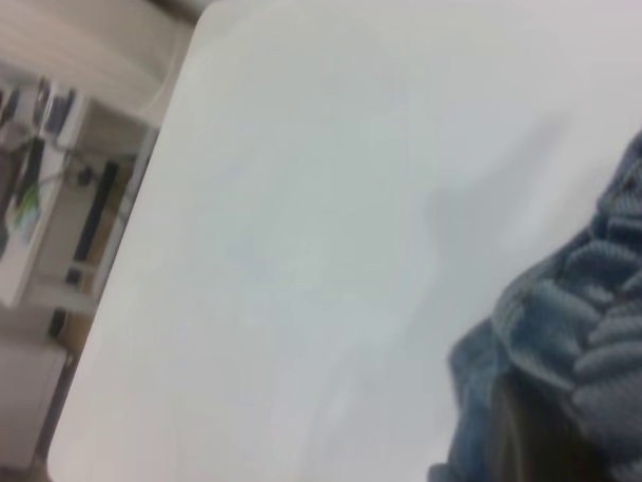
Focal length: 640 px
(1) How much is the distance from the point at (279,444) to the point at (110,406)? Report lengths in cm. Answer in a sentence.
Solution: The direct distance between the point at (279,444) and the point at (110,406) works out to 28.2cm.
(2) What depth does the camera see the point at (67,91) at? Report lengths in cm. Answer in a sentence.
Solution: From where the picture was taken, the point at (67,91) is about 149.2cm away.
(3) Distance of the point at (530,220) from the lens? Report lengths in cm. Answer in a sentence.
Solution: From where the picture was taken, the point at (530,220) is about 35.7cm away.
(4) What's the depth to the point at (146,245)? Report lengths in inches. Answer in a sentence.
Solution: The distance from the camera to the point at (146,245) is 27.9in.
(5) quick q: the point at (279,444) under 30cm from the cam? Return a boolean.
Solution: false
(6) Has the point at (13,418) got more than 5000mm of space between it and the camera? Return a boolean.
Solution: false
